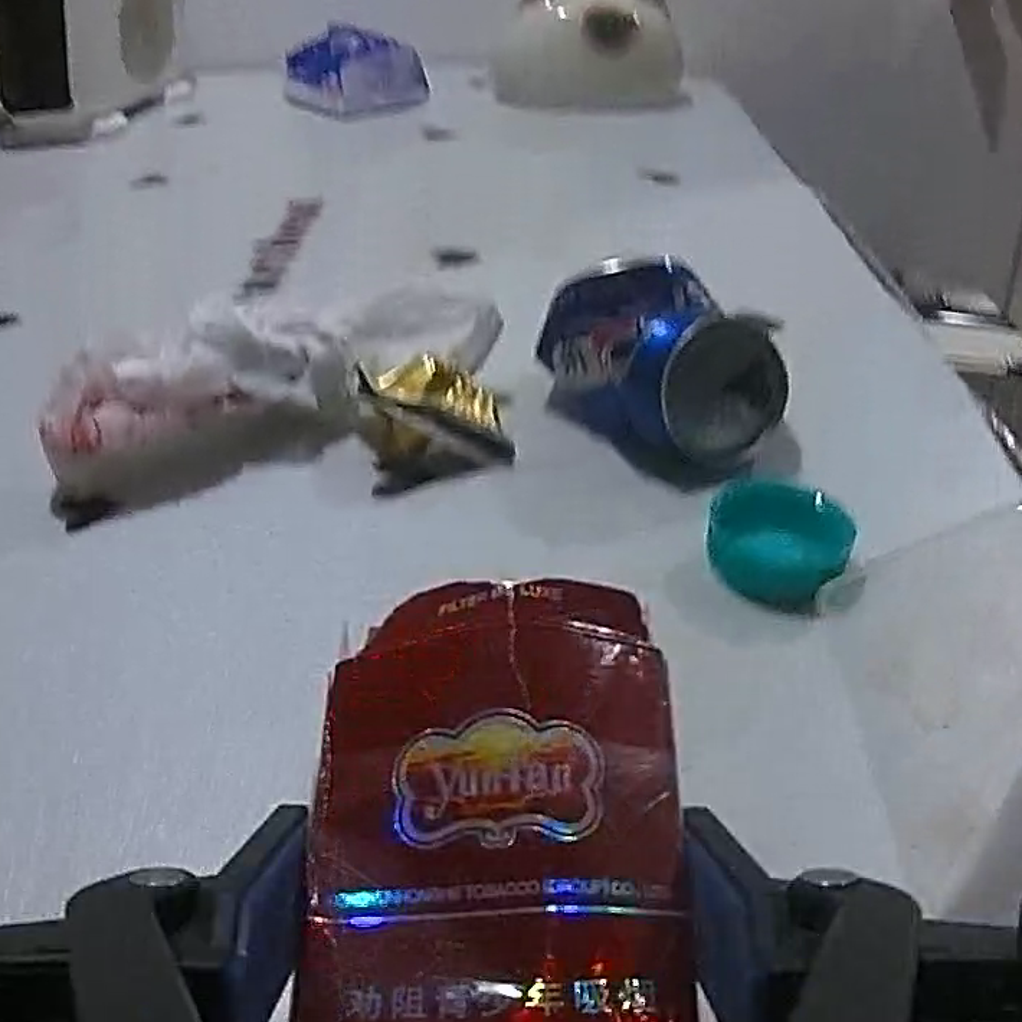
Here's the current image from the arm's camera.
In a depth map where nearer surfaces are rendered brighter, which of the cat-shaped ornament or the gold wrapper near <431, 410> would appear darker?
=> The cat-shaped ornament.
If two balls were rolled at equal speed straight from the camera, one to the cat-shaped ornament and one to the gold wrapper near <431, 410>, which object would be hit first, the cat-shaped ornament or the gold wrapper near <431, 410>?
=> The gold wrapper.
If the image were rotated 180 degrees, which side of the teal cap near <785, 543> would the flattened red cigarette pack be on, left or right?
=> Right.
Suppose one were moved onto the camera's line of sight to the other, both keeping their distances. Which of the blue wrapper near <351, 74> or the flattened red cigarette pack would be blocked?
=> The blue wrapper.
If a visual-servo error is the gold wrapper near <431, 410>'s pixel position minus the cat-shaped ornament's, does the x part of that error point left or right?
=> Left.
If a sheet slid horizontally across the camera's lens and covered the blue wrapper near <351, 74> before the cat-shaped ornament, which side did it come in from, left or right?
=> Left.
